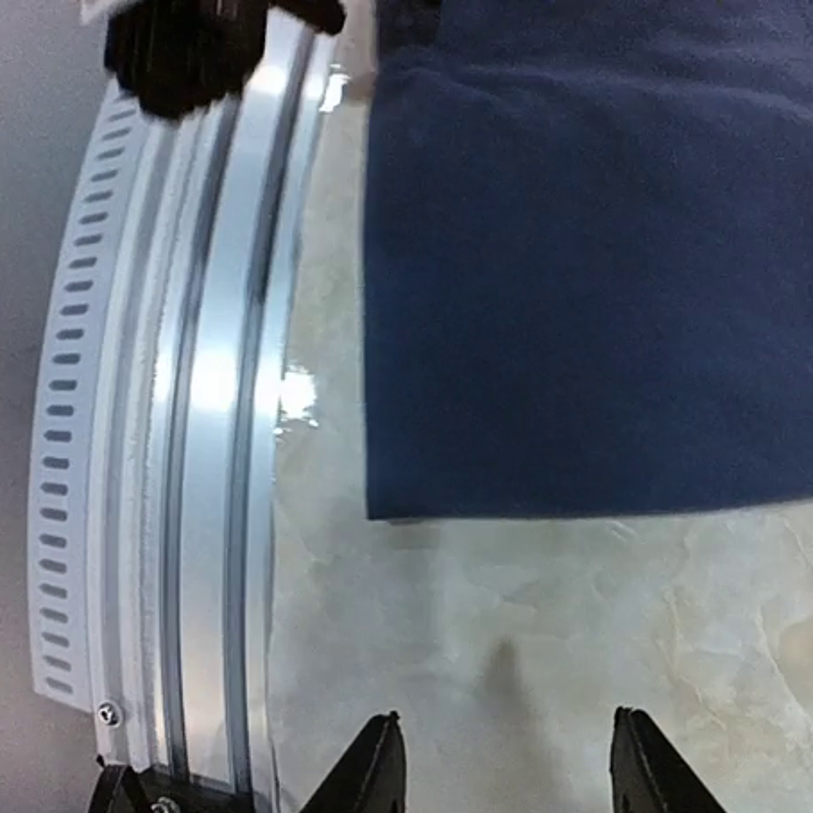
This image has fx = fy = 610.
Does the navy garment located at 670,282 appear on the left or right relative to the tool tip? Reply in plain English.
Compared with the jaws, the navy garment located at 670,282 is off to the right.
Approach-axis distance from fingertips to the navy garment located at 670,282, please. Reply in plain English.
Projected onto the approach axis, the distance from the fingertips to the navy garment located at 670,282 comes to 137 millimeters.
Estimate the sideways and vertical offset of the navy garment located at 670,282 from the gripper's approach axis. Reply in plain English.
In the gripper's own frame, pointing the fingers straight at the navy garment located at 670,282 calls for a shift of 57 millimeters to the right and 49 millimeters up.
